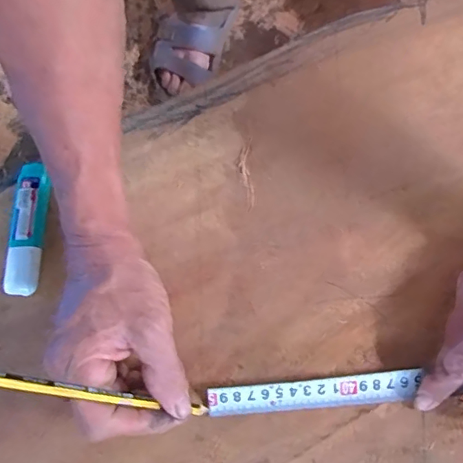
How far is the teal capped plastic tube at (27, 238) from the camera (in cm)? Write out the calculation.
Endpoints: (37, 161), (17, 296)
Actual size ≈ 10.5 cm
Apparent size = √((37 − 17)² + (296 − 161)²) = 136 px
Focal length ≈ 500 px
Distance = focal length × actual size ÷ apparent size = 500 × 10.5 ÷ 136 = 38.6 cm
